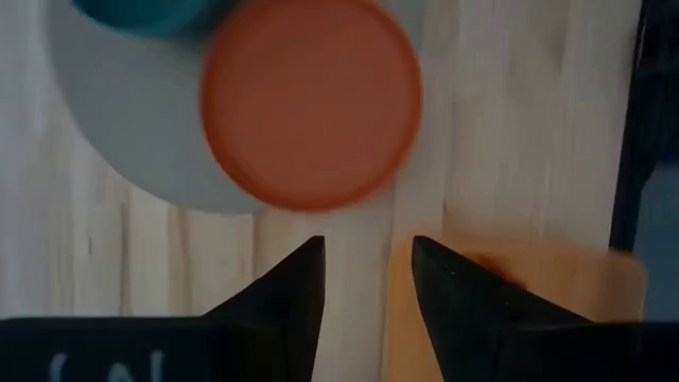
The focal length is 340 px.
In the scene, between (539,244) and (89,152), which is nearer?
(539,244)

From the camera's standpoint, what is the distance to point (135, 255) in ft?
1.21

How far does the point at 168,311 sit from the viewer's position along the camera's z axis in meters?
0.37

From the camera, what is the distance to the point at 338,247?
0.35 metres

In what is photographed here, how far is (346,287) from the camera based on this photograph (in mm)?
351

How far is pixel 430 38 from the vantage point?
0.32 meters

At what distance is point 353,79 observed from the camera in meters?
0.31

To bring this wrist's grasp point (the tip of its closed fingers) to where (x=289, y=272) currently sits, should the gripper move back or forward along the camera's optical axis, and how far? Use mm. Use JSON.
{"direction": "back", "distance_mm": 32}

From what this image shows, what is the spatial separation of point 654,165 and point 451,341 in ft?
1.14

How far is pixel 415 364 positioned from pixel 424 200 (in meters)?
0.17

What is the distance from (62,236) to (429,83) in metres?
0.42

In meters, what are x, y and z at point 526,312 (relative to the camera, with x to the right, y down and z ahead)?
(0.033, 0.021, 0.061)

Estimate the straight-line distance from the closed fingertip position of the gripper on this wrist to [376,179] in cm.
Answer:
20.2

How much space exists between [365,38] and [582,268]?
0.936 ft

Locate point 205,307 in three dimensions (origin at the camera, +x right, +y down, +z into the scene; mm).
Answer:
(-147, 121, 367)

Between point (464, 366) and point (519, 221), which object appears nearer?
point (464, 366)

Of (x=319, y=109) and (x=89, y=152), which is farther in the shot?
(x=89, y=152)

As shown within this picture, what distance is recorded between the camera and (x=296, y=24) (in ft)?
1.03

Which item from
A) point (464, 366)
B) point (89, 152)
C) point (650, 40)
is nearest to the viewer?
point (464, 366)

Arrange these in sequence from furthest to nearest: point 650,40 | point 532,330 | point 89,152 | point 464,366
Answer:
point 89,152, point 650,40, point 464,366, point 532,330

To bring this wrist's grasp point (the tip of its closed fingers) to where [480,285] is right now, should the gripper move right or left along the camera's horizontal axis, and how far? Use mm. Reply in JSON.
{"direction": "right", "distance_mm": 19}

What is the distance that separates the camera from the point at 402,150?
0.30m

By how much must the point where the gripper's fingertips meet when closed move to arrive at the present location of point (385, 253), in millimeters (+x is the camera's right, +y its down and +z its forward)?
(33, 39, 233)

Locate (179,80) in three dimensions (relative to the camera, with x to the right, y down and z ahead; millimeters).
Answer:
(-162, -114, 341)

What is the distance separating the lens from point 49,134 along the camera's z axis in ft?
1.19

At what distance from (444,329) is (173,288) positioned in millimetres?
360

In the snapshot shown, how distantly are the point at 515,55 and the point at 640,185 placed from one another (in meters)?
0.17
